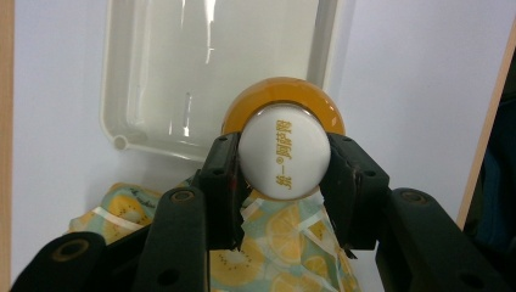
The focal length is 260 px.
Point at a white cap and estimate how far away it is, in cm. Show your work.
Location: (284, 147)
Endpoints: (284, 105), (284, 198)
Size in pixels = 198 − 105 = 93 px
Real size ≈ 3.2 cm
Distance from the camera = focal length × real size / size in pixels = 260 × 3.2 / 93 = 8.9 cm
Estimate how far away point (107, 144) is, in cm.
29.2
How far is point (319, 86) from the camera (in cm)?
25.6
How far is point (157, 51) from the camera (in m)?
0.270
